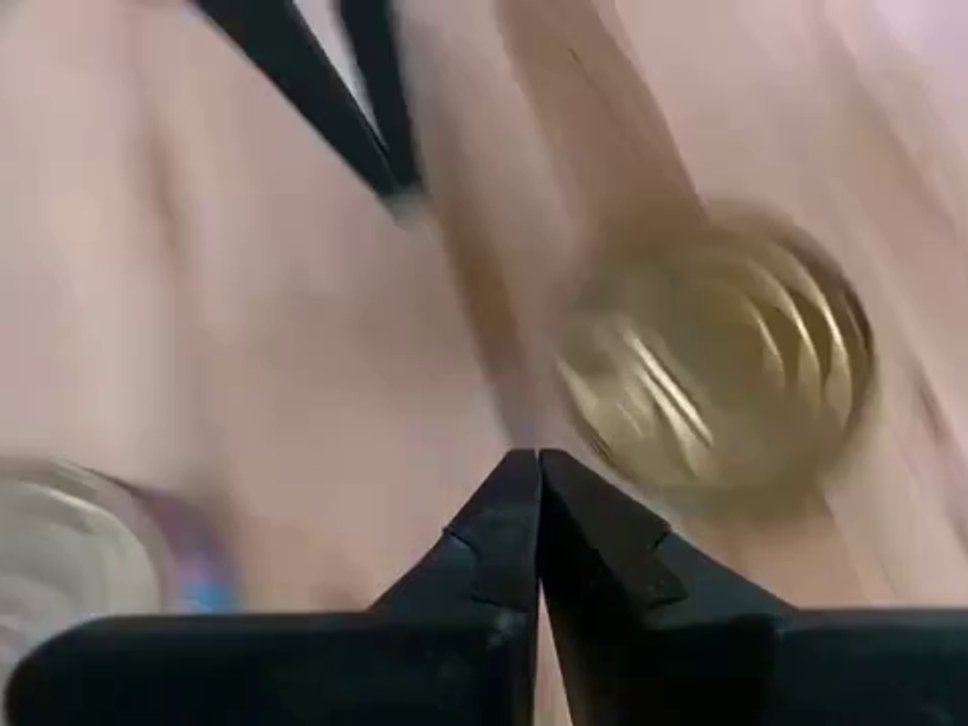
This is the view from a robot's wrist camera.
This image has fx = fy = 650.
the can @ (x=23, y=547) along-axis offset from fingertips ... 1.7 inches
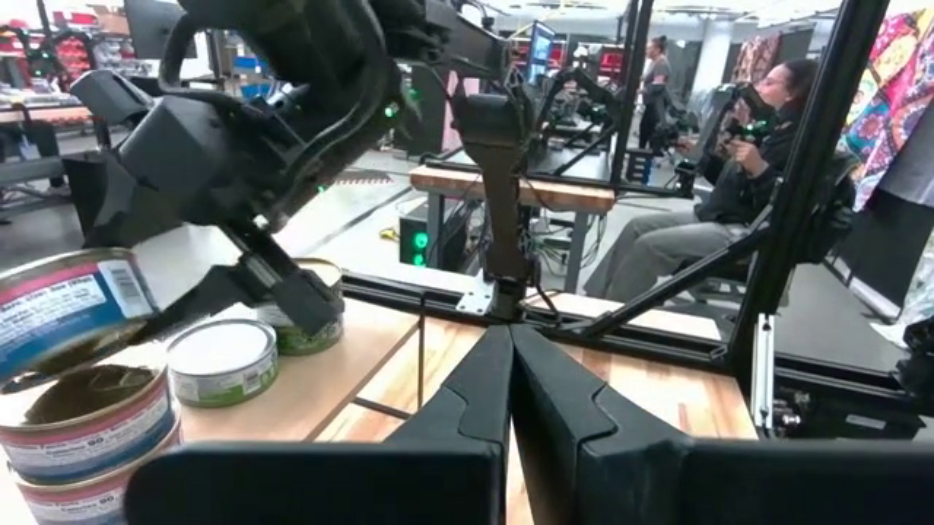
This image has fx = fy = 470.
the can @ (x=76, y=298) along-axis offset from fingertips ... 3.9 inches
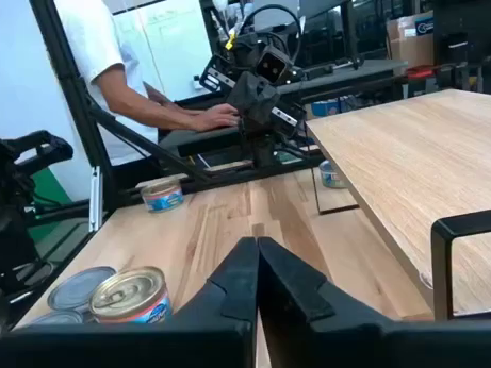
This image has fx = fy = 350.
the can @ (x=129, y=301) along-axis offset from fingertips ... 8.0 inches
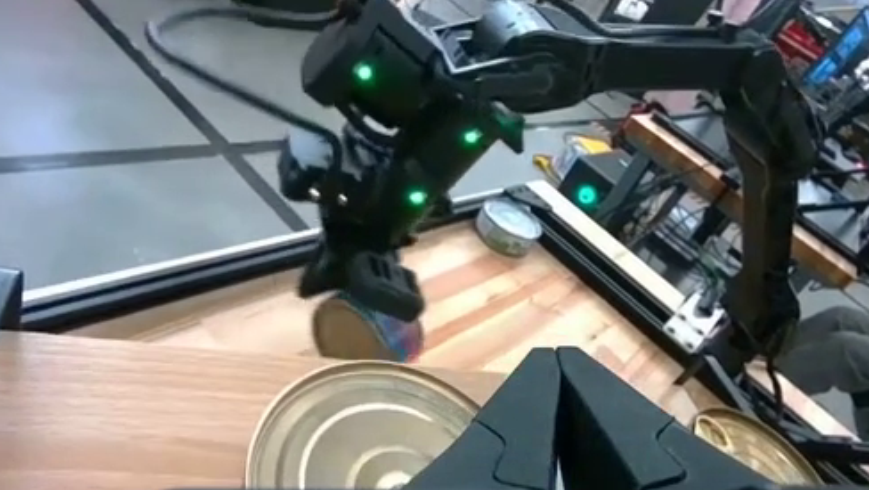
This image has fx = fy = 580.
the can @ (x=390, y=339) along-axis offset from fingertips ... 10.8 inches
